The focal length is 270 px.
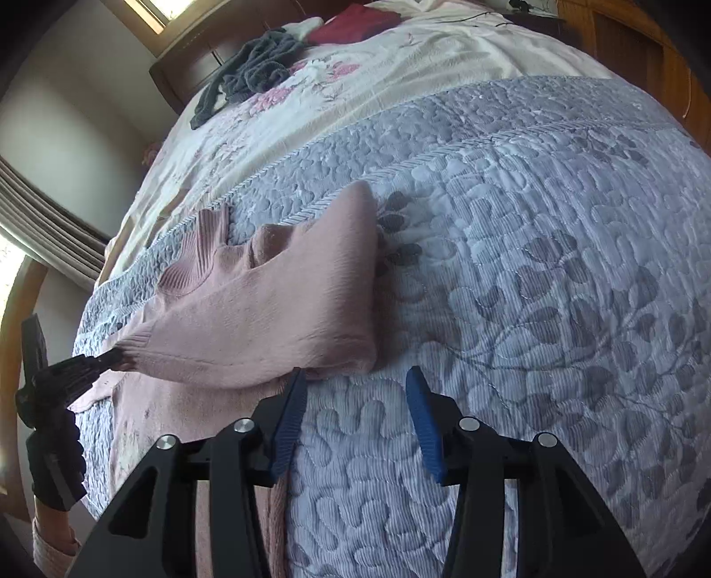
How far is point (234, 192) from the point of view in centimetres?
42.9

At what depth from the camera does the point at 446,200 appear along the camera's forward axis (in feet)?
0.648

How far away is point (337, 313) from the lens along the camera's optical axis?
0.160 m

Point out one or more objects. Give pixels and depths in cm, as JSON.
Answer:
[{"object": "grey quilt", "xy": [533, 267], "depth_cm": 14.6}]

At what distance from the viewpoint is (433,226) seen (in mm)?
195

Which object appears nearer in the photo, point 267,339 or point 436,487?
point 436,487

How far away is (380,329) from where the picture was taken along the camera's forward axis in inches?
7.15

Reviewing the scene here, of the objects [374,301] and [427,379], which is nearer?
[427,379]

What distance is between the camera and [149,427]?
0.273 m

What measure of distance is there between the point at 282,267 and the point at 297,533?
0.681 ft

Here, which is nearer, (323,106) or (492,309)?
(492,309)

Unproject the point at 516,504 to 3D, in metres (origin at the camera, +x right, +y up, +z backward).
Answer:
(0.087, -0.110, -0.098)

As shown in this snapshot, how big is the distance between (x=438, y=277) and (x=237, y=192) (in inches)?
16.04

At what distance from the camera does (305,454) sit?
0.546ft

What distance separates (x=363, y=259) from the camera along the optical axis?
17.8 cm

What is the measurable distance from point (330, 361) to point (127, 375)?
46.4cm

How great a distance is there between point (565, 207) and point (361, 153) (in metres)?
0.226

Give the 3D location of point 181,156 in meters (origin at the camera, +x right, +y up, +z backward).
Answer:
(-0.628, 0.529, -0.735)
